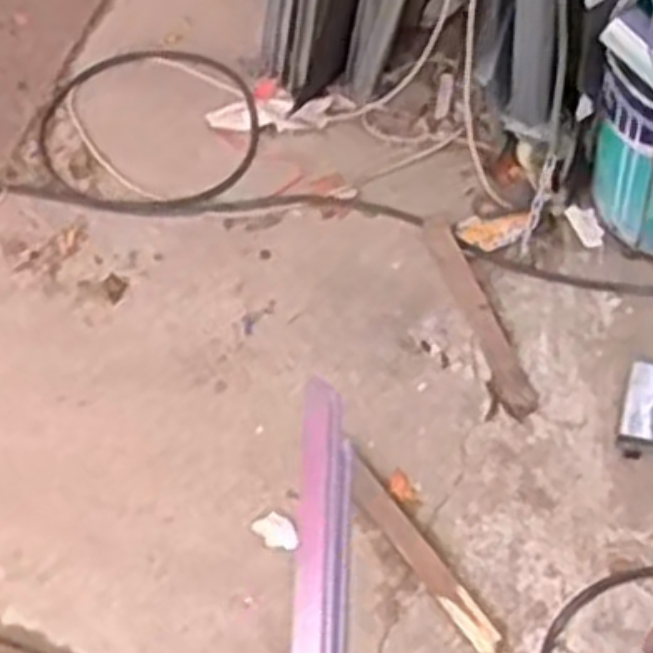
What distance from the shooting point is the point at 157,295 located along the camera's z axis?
1.918 meters

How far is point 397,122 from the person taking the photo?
2.088 meters

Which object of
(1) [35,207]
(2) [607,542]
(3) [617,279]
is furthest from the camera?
(1) [35,207]

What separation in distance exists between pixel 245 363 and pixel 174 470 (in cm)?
19.8

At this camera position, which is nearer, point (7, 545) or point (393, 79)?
point (7, 545)

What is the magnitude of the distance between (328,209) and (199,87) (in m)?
0.371

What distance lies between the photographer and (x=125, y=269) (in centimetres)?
195.7

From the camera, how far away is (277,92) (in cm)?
211.2

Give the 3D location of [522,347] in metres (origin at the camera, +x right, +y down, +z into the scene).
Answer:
(0.300, 0.032, 1.762)

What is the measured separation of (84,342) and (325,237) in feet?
1.360

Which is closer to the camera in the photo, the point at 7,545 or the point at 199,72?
the point at 7,545

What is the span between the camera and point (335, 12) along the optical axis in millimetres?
1939

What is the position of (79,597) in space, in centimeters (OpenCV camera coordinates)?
(-33.2, 36.9, 164.6)

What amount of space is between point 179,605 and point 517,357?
23.78 inches

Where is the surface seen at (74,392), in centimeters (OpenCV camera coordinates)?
(-37.8, 10.0, 183.4)

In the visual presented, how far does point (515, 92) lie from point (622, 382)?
48.9cm

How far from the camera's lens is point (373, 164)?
2018 mm

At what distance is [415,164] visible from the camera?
1.992 m

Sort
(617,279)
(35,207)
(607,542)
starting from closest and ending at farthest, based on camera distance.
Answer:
(607,542) → (617,279) → (35,207)

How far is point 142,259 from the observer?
1961 millimetres

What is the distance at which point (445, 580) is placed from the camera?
5.146 feet

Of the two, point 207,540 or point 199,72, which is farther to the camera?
point 199,72

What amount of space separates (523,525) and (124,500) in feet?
1.888
